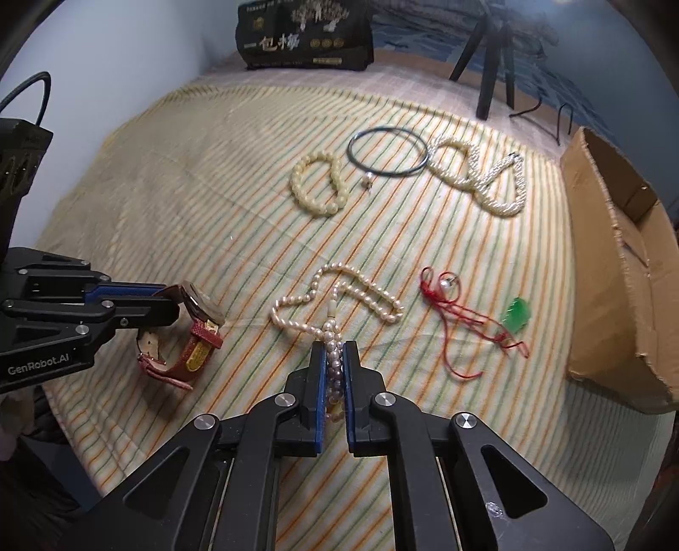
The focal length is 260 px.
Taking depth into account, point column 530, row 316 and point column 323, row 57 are 0.433 m apart.
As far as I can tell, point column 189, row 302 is 0.119 m from the camera.
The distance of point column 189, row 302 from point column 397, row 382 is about 0.114 m.
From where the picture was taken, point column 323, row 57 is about 0.296 m away.
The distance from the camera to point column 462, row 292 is 0.143 m.
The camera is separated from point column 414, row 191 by 0.179 m.
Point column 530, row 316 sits 0.130 m from the camera.
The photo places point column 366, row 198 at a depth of 0.177 m.
